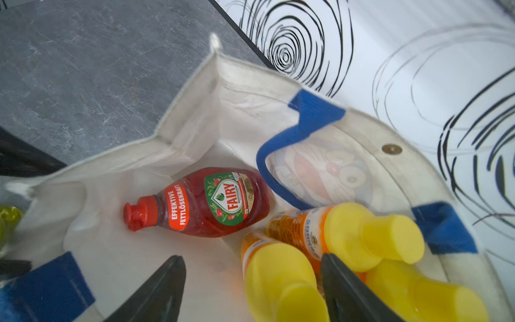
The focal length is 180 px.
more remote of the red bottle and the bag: the red bottle
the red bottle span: 18.2 cm
